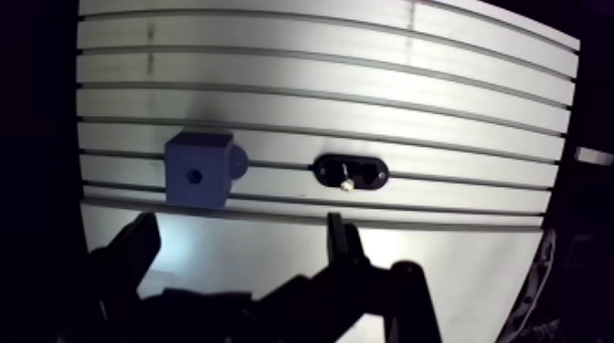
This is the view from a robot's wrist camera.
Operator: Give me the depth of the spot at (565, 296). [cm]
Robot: 183.1 cm from the camera.
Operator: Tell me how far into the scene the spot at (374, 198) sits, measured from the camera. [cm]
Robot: 49.9 cm or so.
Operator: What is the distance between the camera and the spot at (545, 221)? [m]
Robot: The spot at (545, 221) sits about 0.536 m away.
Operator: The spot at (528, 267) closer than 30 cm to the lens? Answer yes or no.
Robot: No.
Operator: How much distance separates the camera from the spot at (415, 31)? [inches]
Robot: Estimated at 16.8 in.
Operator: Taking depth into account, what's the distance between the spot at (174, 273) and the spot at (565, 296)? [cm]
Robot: Roughly 250.0 cm.
